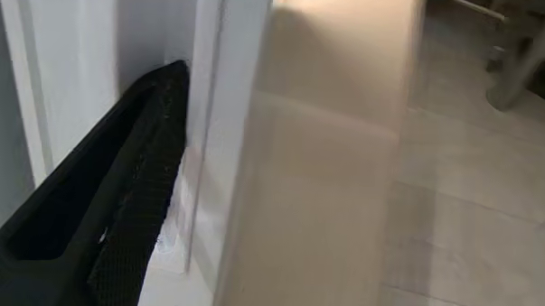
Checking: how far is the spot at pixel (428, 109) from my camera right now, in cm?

Roughly 184.9 cm.

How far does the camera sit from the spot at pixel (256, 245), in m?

Estimated at 0.398 m.

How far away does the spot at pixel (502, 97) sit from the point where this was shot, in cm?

About 184.7 cm.

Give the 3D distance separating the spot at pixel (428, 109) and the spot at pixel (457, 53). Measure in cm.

Approximately 34.1 cm.

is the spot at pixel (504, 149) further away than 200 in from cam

no

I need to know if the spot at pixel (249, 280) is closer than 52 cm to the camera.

yes

